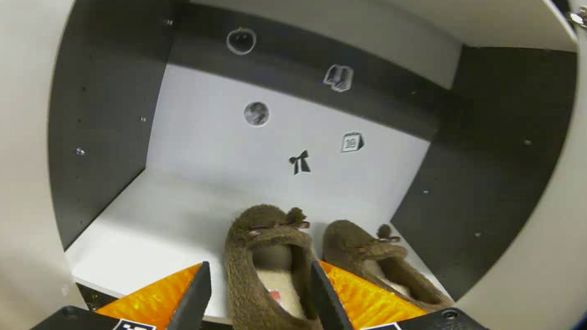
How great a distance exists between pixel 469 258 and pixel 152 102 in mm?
522

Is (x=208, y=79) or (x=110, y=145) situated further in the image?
(x=208, y=79)

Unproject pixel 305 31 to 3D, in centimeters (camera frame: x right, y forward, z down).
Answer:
(2.2, 34.9, -22.5)

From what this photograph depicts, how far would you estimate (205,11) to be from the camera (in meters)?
0.31

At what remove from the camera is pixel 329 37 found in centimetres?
35.8

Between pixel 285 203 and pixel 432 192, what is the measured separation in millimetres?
264

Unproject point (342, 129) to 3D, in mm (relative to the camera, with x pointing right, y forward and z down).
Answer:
(81, 428, -66)

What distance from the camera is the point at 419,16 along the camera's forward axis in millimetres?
342

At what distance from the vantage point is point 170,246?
10.59 inches

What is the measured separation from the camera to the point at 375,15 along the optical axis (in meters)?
0.35

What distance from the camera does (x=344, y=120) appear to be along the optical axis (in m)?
0.42

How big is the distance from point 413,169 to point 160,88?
1.576ft

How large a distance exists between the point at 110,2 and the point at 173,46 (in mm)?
210

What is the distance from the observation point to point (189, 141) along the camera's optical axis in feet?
1.31

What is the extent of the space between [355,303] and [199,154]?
1.226ft

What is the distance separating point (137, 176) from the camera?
380mm

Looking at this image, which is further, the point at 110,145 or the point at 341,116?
the point at 341,116

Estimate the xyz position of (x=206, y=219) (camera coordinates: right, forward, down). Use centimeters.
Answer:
(-12.1, 35.1, 8.9)

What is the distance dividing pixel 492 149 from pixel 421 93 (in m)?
0.18

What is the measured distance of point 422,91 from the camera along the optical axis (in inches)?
16.37

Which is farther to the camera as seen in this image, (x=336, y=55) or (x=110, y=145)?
(x=336, y=55)
